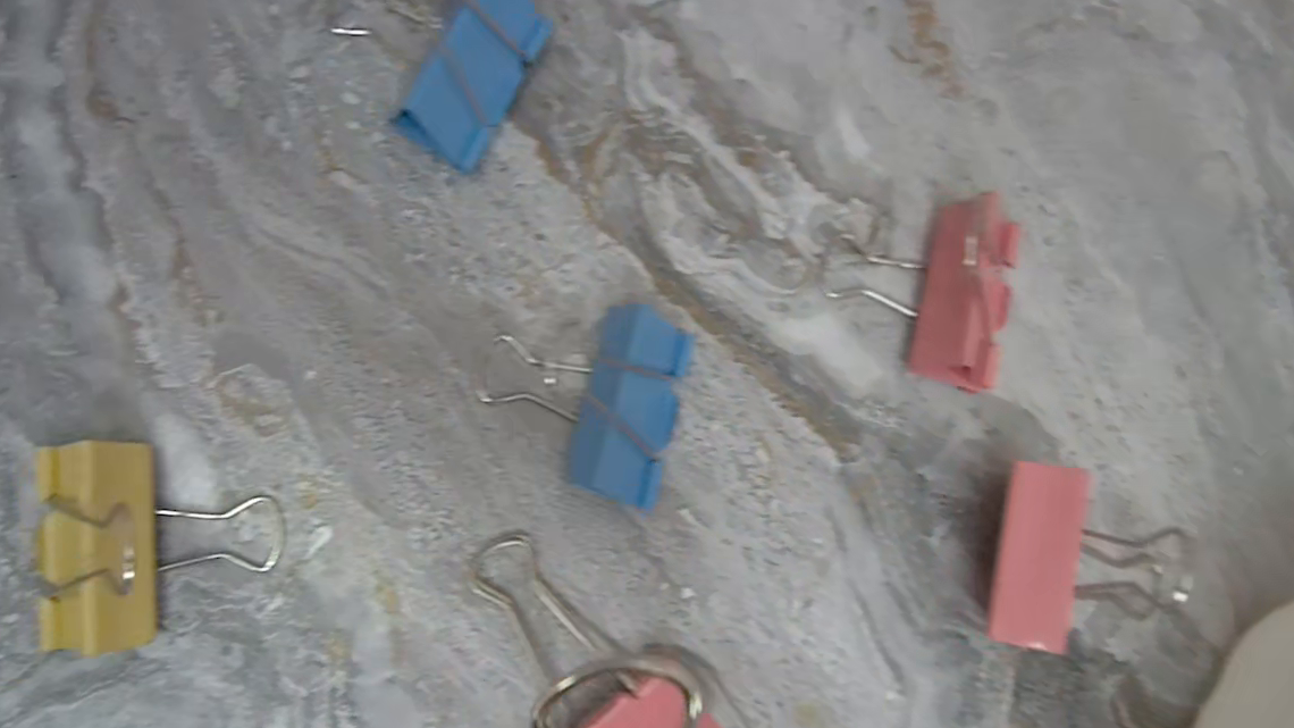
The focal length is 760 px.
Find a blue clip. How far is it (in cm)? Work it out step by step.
Position in the image: (467, 83)
Endpoints: (439, 40), (519, 84)
Size in the image = √((519 − 439)² + (84 − 40)²) = 91 px
Physical size ≈ 2.5 cm
Distance from the camera = focal length × physical size / size in the image = 760 × 2.5 / 91 = 20.9 cm
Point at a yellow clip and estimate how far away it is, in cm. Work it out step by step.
Position in the image: (97, 476)
Endpoints: (36, 549), (153, 546)
Size in the image = √((153 − 36)² + (549 − 546)²) = 117 px
Physical size ≈ 3.0 cm
Distance from the camera = focal length × physical size / size in the image = 760 × 3.0 / 117 = 19.5 cm
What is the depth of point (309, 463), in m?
0.215
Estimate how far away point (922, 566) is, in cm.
23.7
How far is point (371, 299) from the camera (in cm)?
21.9
